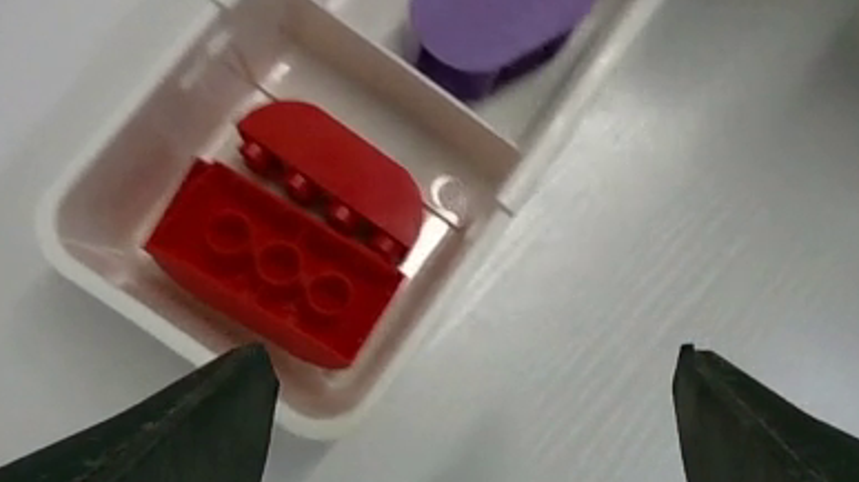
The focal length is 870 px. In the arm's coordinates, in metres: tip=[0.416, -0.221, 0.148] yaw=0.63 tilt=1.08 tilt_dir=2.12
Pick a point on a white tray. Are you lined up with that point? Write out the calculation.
White tray: at (291, 7)
Spot straight below the gripper: (425, 405)
Gap right in the image: about -0.045 m
Gap up in the image: about 0.117 m
Image right, in the arm's axes = (cos(yaw), sin(yaw)) = (cos(0.63), sin(0.63)) = (0.808, 0.589)
Image up, in the arm's axes = (-sin(yaw), cos(yaw)) = (-0.589, 0.808)
Move = gap right * image right + gap up * image up = -0.045 * (0.808, 0.589) + 0.117 * (-0.589, 0.808) = (-0.105, 0.068) m
Target = tip + move = (0.416, -0.221) + (-0.105, 0.068) = (0.311, -0.153) m
Length of the move = sqrt((-0.105)^2 + 0.068^2) = 0.125 m
Lined up (within 0.02 m)? 0.125 >= 0.02, so no
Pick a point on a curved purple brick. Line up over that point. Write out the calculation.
Curved purple brick: at (493, 7)
Spot straight below the gripper: (425, 405)
Gap right in the image: about 0.016 m
Gap up in the image: about 0.119 m
Image right, in the arm's axes = (cos(yaw), sin(yaw)) = (cos(0.63), sin(0.63)) = (0.808, 0.589)
Image up, in the arm's axes = (-sin(yaw), cos(yaw)) = (-0.589, 0.808)
Move = gap right * image right + gap up * image up = 0.016 * (0.808, 0.589) + 0.119 * (-0.589, 0.808) = (-0.057, 0.106) m
Target = tip + move = (0.416, -0.221) + (-0.057, 0.106) = (0.359, -0.115) m
Length of the move = sqrt((-0.057)^2 + 0.106^2) = 0.120 m
Lined up to begin with (within 0.02 m)? 0.120 >= 0.02, so no
